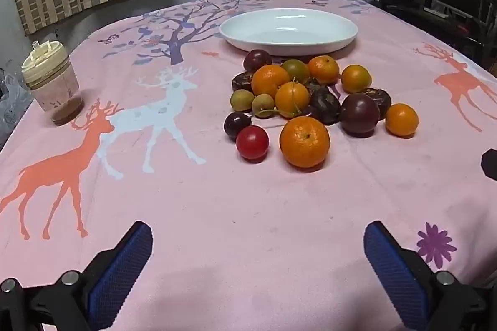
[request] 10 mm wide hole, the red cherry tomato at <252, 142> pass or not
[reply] no
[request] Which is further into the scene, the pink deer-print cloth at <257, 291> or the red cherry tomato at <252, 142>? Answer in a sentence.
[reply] In this photo, of the pink deer-print cloth at <257, 291> and the red cherry tomato at <252, 142>, the more distant one is the red cherry tomato.
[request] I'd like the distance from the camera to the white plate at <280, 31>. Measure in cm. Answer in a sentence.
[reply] The white plate at <280, 31> has a depth from the camera of 47.9 cm.
